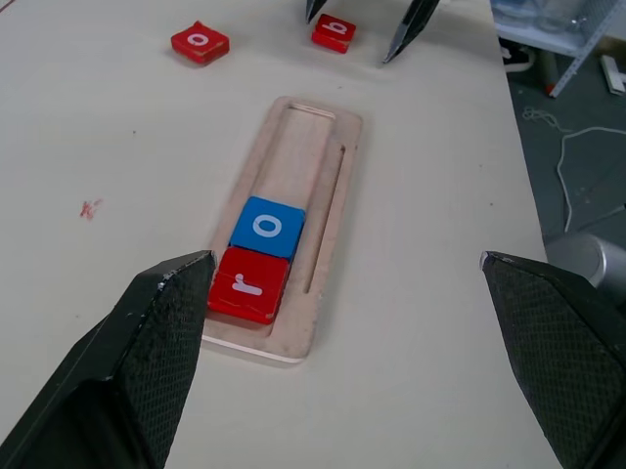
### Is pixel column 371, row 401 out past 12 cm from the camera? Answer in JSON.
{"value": true}

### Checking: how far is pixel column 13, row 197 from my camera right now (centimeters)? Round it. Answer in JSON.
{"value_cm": 19}

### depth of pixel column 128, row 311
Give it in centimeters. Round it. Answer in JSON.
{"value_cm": 7}

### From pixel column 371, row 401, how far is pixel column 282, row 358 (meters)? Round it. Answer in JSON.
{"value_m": 0.04}

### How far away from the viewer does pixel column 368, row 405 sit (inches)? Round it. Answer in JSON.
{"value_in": 7}

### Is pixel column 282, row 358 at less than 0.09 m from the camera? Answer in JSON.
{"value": false}

